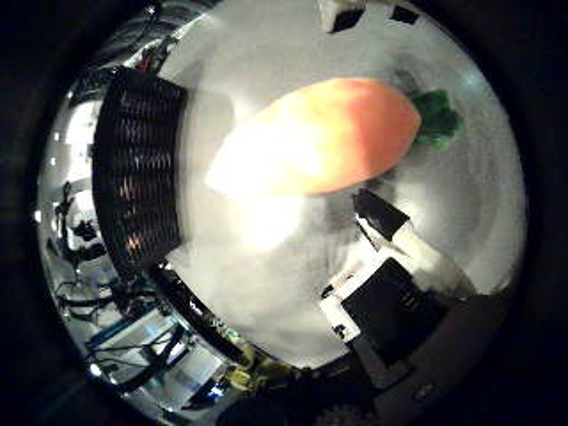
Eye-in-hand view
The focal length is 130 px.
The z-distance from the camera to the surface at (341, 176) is 6.2 centimeters.
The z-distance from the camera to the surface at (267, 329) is 18.6 centimeters.
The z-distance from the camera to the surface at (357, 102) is 4.0 centimeters.
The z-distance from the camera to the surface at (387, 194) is 8.8 centimeters.
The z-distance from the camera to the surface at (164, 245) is 18.5 centimeters.
